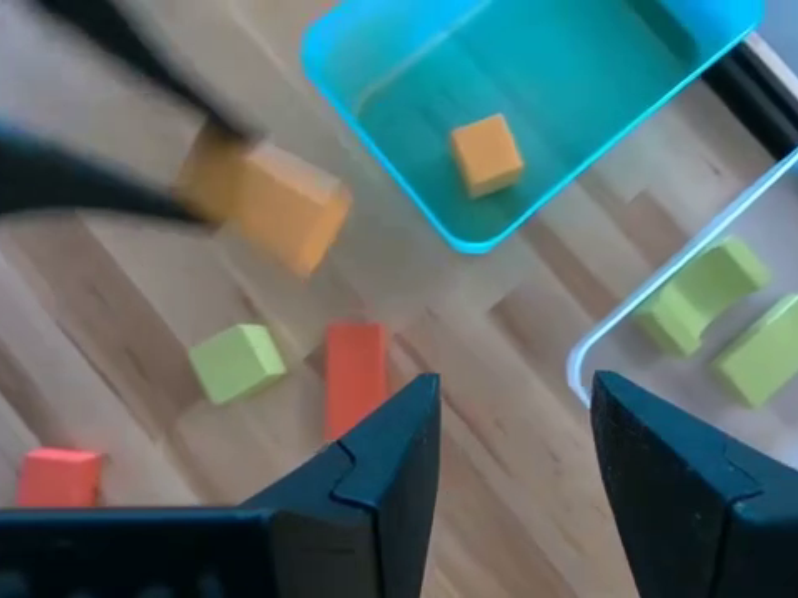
Exchanging the orange cube at x=482, y=140 with the orange block at x=355, y=340, does the orange block at x=355, y=340 travel toward the image's left or right side?
Right.
If some code reports x(the orange block at x=355, y=340) > x(the orange cube at x=482, y=140) for this photo, which way across the image, right or left, does its x-axis run?
Left.
If the image were mirrored left to right before planning, on which side, right or left, would the light green block at x=237, y=363 appear?
Right.
